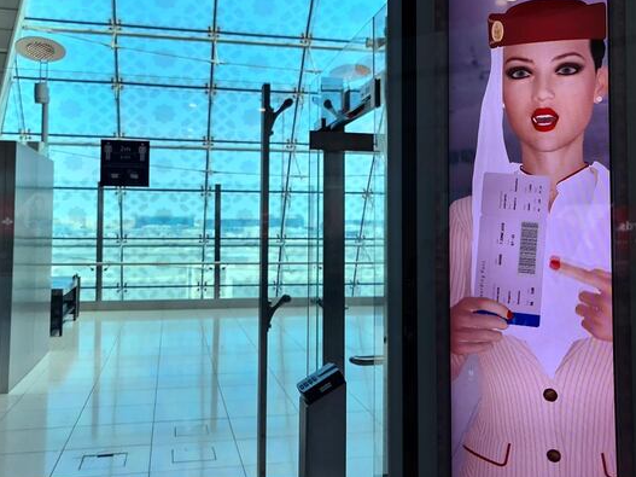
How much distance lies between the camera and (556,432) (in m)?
0.89

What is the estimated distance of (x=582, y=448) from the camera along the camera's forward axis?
0.88 meters

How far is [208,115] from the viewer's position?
10.4 m

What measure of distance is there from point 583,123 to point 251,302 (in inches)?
246

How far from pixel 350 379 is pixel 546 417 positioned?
3.08m

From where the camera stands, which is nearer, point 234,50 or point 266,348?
point 266,348

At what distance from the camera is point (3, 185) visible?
4898 millimetres

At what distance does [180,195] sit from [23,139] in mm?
2792

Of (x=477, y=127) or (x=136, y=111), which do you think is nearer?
(x=477, y=127)

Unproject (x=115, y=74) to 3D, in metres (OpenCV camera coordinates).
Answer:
(-3.80, -3.09, 11.62)

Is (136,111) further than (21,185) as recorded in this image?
Yes

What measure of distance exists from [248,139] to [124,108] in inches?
313

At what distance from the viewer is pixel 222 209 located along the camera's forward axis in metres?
5.86

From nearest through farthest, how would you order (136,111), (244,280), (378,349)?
(378,349) → (244,280) → (136,111)

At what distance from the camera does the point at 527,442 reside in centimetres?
90

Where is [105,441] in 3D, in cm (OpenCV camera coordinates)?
(-124, 118, 379)

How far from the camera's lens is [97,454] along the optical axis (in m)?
3.58

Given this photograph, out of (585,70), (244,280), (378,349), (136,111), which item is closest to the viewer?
(585,70)

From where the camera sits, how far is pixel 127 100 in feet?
38.6

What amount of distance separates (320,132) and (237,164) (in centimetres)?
305

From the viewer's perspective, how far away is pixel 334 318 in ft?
11.1

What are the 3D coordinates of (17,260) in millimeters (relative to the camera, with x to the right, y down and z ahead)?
(-2386, 164, 5062)

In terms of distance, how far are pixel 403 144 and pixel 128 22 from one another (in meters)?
11.7
